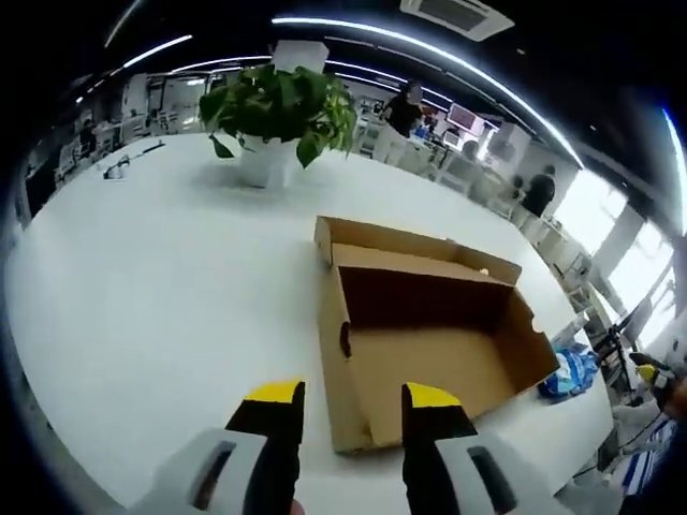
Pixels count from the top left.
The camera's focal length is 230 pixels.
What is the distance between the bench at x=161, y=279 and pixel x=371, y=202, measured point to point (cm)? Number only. 49.2
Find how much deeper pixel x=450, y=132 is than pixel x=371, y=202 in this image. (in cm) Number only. 201.3
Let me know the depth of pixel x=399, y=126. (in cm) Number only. 212.3
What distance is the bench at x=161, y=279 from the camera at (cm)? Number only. 22.5
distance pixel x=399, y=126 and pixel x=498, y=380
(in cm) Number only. 268.4
